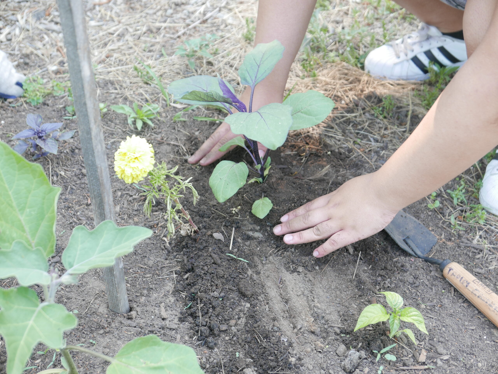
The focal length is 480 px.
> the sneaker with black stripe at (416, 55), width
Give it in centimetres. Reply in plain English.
Looks like 11 cm.
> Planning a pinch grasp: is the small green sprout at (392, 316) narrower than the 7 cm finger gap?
Nope
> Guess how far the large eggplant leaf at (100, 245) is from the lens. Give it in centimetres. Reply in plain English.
Its depth is about 52 cm.
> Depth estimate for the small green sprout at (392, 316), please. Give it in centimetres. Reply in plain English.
Approximately 68 cm.
